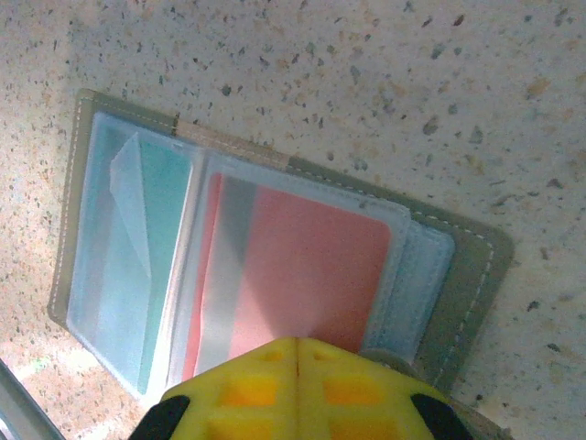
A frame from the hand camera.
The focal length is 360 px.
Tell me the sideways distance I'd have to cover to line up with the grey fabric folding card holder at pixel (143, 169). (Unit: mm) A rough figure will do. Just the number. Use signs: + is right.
-56
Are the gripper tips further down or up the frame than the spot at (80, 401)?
up
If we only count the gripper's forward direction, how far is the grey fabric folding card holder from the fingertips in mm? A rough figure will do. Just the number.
55
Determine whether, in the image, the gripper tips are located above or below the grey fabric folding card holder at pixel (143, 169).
below
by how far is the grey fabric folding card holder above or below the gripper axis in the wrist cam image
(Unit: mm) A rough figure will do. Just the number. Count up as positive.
+33
